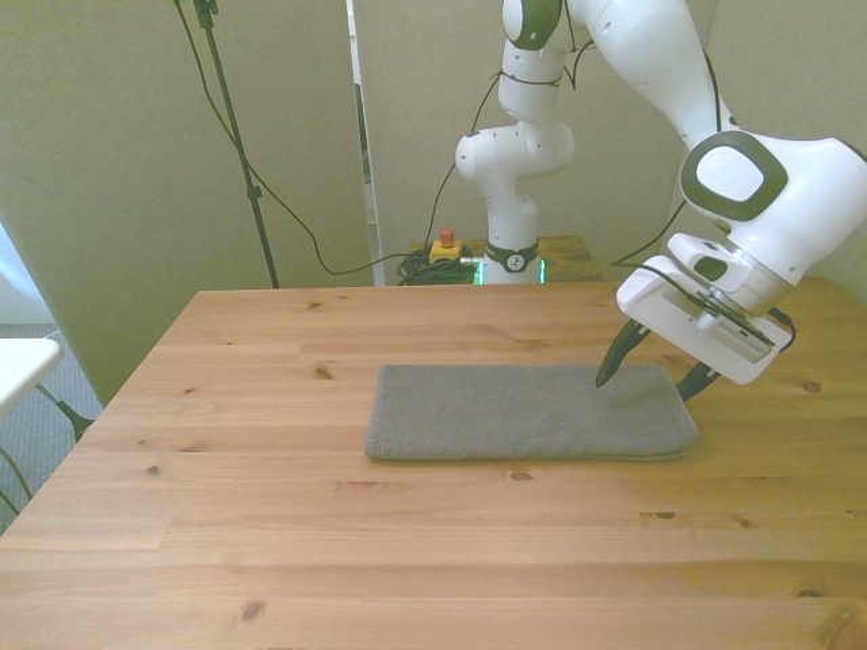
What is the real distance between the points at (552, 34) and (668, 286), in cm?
43.2
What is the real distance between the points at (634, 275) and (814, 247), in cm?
16.9
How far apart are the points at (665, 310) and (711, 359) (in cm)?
8.9
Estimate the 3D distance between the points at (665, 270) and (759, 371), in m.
0.183
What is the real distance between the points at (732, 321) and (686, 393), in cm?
10.6
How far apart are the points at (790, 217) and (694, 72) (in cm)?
25.3
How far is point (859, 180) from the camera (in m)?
0.500
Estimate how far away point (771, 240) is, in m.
0.541
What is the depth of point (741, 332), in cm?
60.6
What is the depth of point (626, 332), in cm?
63.5
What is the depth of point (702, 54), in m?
0.660
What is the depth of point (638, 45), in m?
0.643
